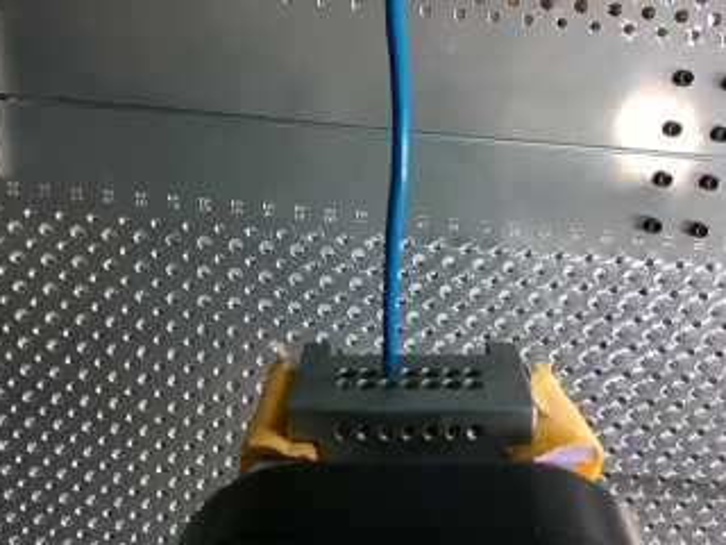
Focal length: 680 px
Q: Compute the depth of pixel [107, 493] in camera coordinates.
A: The distance from the camera to pixel [107, 493] is 506 mm.
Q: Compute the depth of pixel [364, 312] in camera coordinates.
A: The distance from the camera to pixel [364, 312] is 458 mm.
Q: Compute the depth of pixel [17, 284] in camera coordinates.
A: The distance from the camera to pixel [17, 284] is 464 mm.
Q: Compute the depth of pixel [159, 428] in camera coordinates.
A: The distance from the camera to pixel [159, 428] is 489 mm.
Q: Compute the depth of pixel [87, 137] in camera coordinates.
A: The distance from the camera to pixel [87, 137] is 434 mm.
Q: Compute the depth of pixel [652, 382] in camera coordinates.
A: The distance from the camera to pixel [652, 382] is 464 mm.
